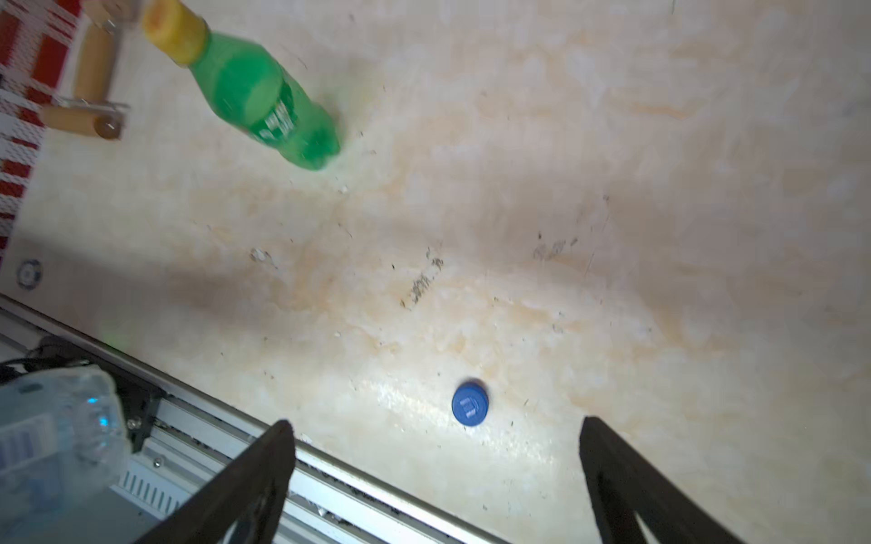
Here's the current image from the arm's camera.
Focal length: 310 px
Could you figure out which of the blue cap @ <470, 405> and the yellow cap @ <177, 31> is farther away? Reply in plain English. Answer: The blue cap is the more distant one.
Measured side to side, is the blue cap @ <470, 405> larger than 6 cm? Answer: No.
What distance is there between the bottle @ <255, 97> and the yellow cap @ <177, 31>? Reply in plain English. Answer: It's about 5.3 cm.
